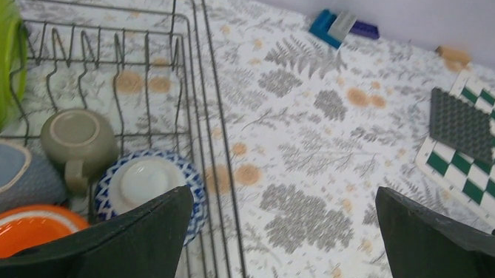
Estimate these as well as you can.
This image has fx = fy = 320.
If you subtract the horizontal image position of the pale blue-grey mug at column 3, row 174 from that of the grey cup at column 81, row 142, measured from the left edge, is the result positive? yes
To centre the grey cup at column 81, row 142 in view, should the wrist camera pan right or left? left
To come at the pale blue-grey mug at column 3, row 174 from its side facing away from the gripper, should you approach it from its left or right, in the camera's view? left
